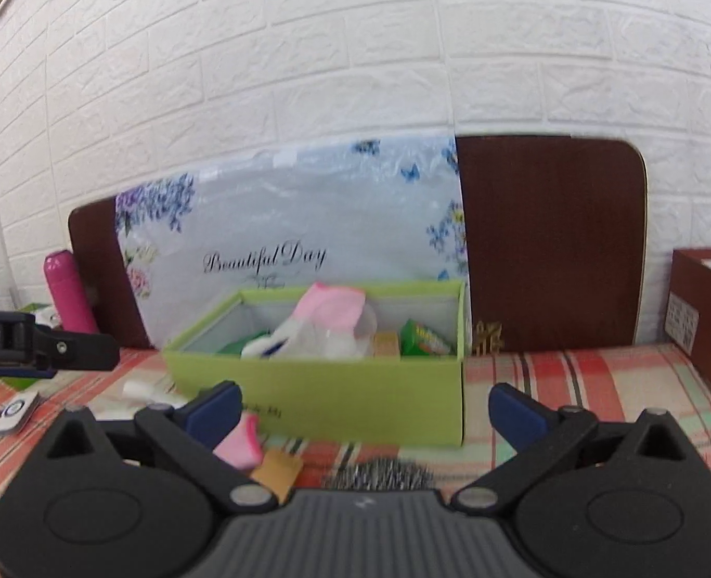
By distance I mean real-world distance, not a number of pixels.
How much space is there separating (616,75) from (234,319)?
541 millimetres

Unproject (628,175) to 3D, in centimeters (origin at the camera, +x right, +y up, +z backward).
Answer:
(29.0, 12.2, -32.5)

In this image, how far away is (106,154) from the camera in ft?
1.641

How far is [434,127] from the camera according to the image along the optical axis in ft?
1.265

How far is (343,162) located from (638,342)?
0.430 metres

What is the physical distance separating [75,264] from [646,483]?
28.46 inches

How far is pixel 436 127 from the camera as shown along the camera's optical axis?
385 mm

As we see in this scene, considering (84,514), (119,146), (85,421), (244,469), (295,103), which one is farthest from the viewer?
(119,146)

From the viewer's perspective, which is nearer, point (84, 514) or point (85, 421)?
point (84, 514)

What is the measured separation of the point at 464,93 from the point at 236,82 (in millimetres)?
275

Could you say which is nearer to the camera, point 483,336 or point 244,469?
point 244,469

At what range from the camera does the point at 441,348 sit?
1.304 ft

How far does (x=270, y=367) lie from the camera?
11.99 inches

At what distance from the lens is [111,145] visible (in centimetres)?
49.1

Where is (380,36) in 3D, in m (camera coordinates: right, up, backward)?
(0.027, 0.279, -0.362)

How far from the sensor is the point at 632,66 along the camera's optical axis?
29.7 centimetres

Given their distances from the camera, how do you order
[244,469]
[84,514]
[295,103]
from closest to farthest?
[84,514], [244,469], [295,103]

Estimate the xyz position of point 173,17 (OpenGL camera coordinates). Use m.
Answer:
(-0.258, 0.380, -0.399)

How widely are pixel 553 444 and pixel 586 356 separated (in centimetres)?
36.9

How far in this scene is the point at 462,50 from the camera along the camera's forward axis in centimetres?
34.7

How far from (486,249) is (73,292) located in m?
0.628

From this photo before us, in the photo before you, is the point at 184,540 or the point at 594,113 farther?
the point at 594,113

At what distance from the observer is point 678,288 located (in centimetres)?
33.3
